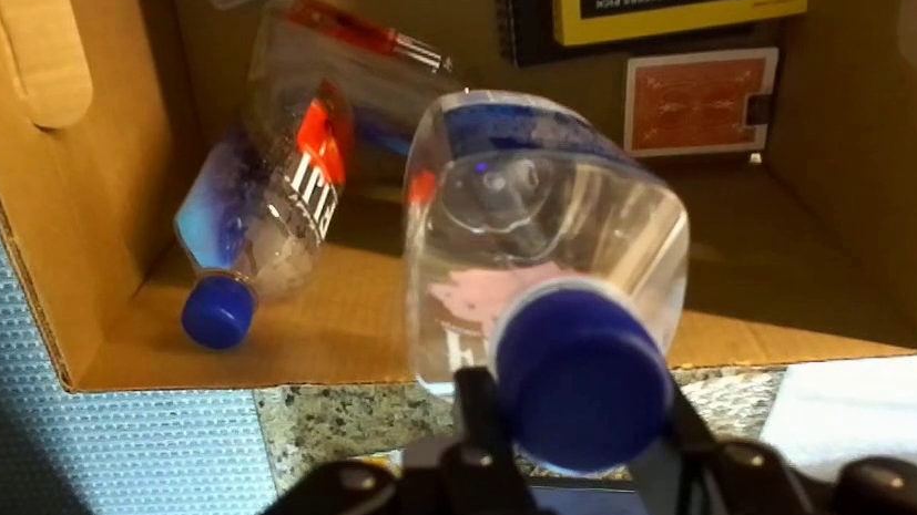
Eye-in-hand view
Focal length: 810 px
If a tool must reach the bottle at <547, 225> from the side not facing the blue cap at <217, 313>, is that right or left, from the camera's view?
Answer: right
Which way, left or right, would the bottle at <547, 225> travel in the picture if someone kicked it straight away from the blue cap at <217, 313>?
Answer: right
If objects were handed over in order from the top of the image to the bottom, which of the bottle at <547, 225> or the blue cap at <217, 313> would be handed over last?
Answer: the blue cap
